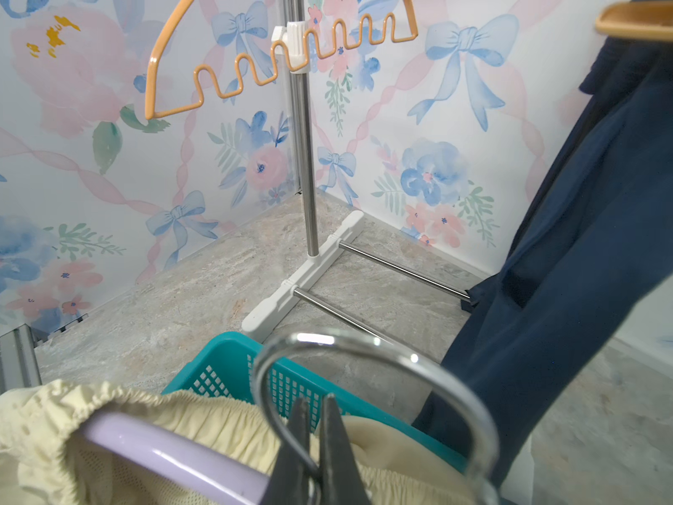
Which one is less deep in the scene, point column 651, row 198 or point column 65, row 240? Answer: point column 651, row 198
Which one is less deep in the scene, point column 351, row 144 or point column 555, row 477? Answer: point column 555, row 477
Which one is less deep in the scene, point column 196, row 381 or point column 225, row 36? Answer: point column 196, row 381
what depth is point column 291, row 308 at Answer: 53.8 cm
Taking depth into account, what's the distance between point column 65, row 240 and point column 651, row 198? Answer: 74.7 cm
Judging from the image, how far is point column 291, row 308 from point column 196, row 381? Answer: 21.3 cm
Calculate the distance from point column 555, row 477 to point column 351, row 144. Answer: 68.4 cm
